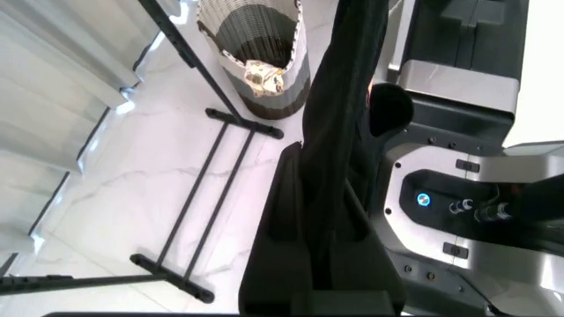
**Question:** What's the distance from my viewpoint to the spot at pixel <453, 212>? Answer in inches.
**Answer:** roughly 13.8 in

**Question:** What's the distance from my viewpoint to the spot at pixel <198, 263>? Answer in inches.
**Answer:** roughly 45.1 in

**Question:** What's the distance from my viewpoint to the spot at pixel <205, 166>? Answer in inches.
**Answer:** roughly 50.6 in

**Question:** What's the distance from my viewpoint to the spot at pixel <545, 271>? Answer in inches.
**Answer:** roughly 10.6 in

